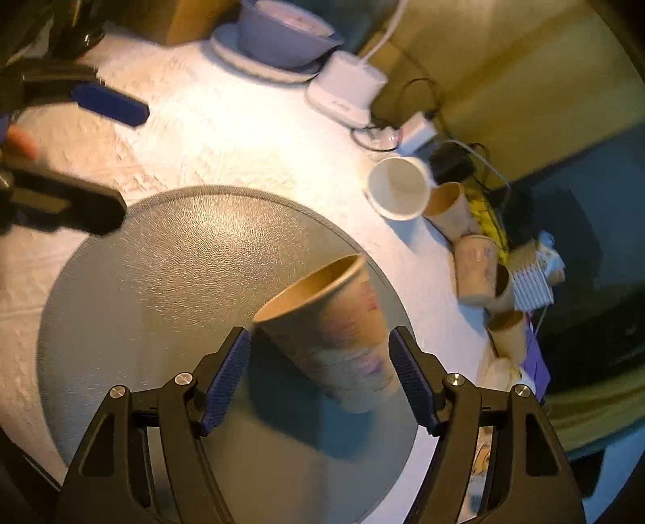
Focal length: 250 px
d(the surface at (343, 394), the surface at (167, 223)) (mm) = 159
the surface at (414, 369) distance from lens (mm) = 83
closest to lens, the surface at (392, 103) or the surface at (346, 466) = surface at (346, 466)
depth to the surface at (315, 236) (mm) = 211
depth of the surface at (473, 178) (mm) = 343
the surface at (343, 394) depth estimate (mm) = 132
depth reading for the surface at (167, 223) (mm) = 146
